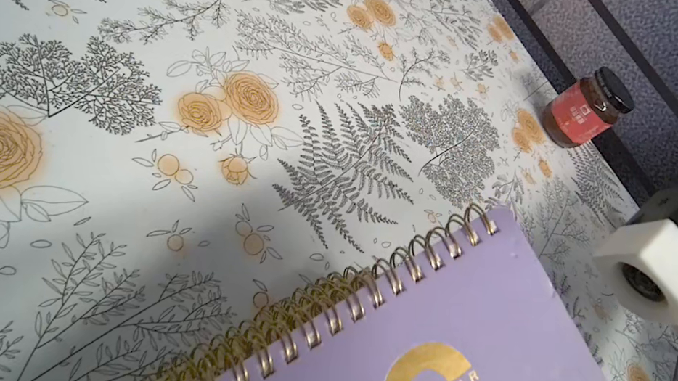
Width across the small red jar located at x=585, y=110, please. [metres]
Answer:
0.059 m
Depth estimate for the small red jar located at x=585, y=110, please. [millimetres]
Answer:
552 mm
